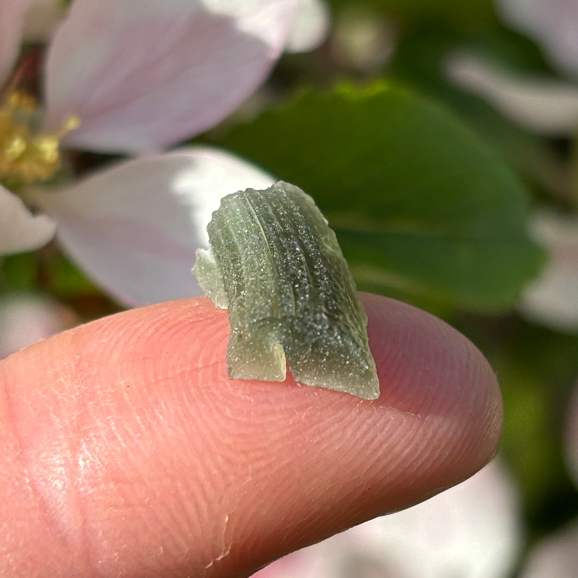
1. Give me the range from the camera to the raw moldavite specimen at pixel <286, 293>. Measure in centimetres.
about 6.8 centimetres
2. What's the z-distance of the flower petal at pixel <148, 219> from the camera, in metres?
about 0.076 metres
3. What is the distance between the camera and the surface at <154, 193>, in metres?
about 0.076 metres
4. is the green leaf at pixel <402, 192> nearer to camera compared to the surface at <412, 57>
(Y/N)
Y
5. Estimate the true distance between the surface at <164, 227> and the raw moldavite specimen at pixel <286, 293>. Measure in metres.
about 0.013 metres
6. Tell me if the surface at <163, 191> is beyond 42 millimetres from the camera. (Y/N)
Y
